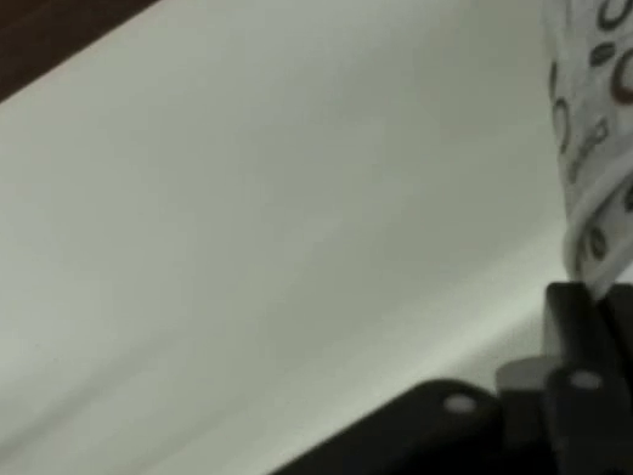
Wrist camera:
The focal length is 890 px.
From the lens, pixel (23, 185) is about 9.8 in away.
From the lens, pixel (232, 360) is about 15.0 in away.
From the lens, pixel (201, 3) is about 8.9 in away.
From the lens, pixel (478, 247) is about 15.9 in away.
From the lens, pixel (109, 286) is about 11.8 in away.
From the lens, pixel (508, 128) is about 13.1 in away.
